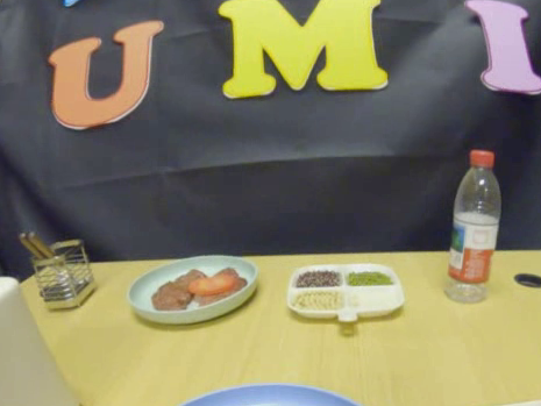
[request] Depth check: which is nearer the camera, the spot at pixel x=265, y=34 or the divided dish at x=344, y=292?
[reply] The divided dish at x=344, y=292 is closer to the camera.
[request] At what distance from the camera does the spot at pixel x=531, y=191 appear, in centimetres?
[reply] I'd estimate 76.6 cm.
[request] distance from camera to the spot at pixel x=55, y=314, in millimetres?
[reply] The camera is 544 mm from the spot at pixel x=55, y=314.
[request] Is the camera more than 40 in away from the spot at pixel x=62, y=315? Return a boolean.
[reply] false
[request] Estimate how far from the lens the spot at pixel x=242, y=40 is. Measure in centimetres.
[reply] Close to 80.4 cm.
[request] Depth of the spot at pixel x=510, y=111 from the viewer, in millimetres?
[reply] Maybe 745 mm.
